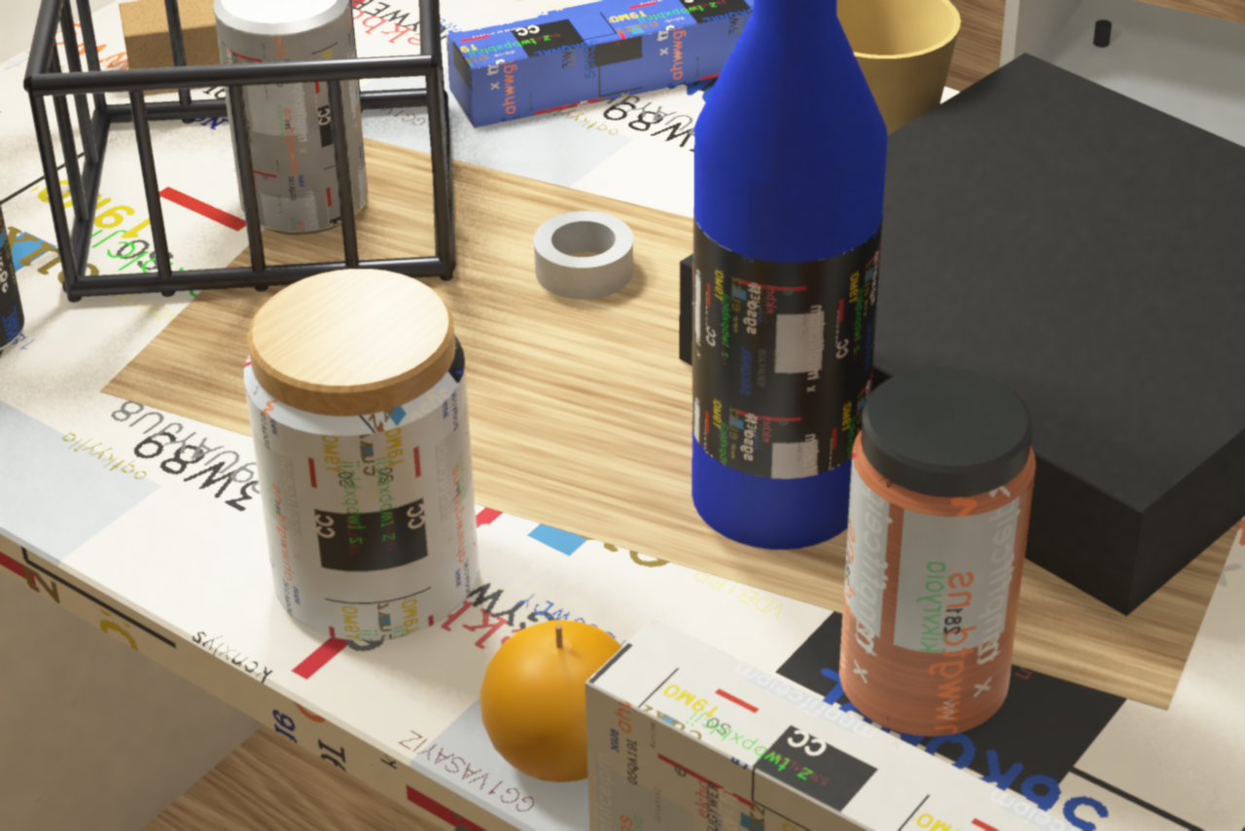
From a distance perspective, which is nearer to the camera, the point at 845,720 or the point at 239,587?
the point at 845,720

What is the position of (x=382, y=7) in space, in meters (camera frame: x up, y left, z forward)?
(0.239, 0.140, 1.402)

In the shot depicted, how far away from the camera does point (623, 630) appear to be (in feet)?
3.244

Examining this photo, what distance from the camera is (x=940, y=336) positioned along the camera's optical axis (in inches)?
41.22

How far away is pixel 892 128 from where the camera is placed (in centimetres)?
121.6

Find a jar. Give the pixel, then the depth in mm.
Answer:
(363, 453), 916 mm

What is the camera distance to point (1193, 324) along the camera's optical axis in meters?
1.051

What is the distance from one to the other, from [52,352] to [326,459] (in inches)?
10.99

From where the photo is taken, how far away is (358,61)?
1.105 m

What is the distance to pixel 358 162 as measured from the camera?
3.977ft

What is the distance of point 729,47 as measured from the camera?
4.345 feet

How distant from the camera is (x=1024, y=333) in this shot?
3.438ft

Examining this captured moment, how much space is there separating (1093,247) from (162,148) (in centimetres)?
50.3

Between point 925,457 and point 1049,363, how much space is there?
0.195 metres

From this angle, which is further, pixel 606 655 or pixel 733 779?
pixel 606 655

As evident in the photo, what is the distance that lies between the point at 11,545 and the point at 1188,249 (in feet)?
1.787

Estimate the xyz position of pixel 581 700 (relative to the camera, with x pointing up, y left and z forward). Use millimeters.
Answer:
(-106, 15, 888)

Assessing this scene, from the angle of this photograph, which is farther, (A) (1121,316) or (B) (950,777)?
(A) (1121,316)
